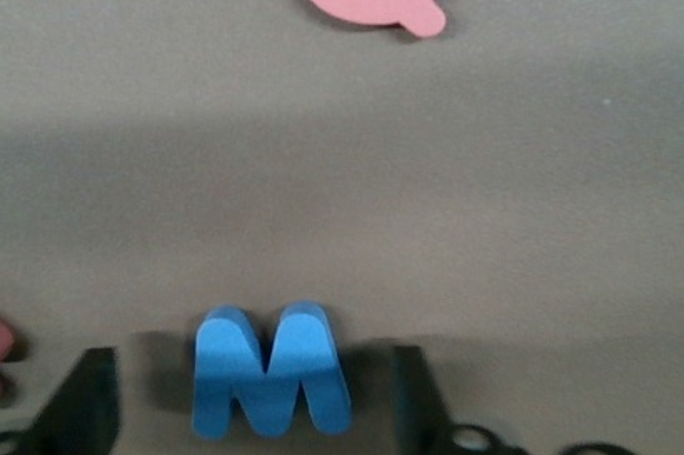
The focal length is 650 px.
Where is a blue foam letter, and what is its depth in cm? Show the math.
Position in the image: (229, 372)
Endpoints: (196, 374), (339, 366)
Size in pixels = sqrt((339 - 196)^2 + (374 - 366)^2) = 143 px
Physical size: about 3.3 cm
Depth = focal length * physical size / size in pixels = 650 * 3.3 / 143 = 15.0 cm
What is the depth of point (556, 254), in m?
0.148
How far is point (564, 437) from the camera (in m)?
0.155
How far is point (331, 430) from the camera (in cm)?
14.8
